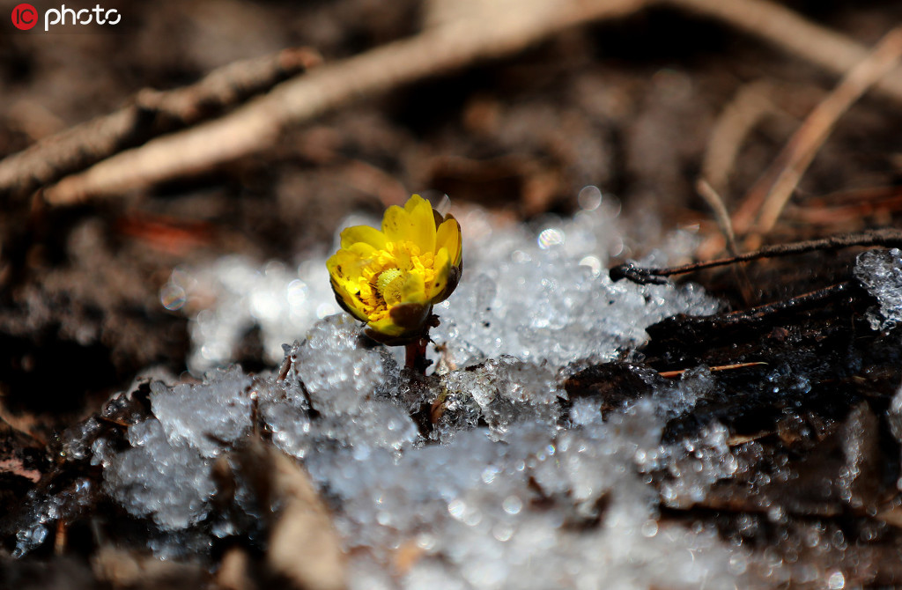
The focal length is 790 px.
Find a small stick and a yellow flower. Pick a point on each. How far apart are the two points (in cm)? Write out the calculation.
Small stick: pixel (712, 368), depth ≈ 13.8 cm
Yellow flower: pixel (398, 269), depth ≈ 14.7 cm
Gap in the image plane ≈ 5.8 cm
Depth gap = 14.7 − 13.8 = 0.9 cm
Straight-line distance = √(gap in the image plane² + depth gap²) = √(5.8² + 0.9²) = 5.9 cm
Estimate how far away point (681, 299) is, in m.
0.16
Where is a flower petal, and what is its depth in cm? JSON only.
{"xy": [343, 288], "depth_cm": 14.0}
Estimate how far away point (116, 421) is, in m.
0.14
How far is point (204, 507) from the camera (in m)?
0.14
